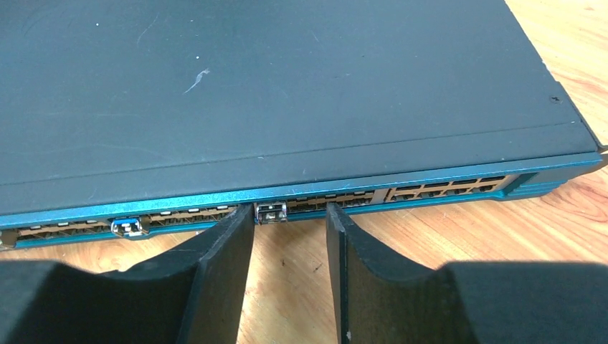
Q1. Suppose the small metal plug at pixel <272, 212> gets towed away from the blue-tipped plug at pixel <130, 226>. Which side of the small metal plug at pixel <272, 212> is at the back, right or left?
A1. left

Q2. Putting the small metal plug at pixel <272, 212> into the spot the blue-tipped plug at pixel <130, 226> currently occupies means moving it which way in the image, right or left?
A2. left

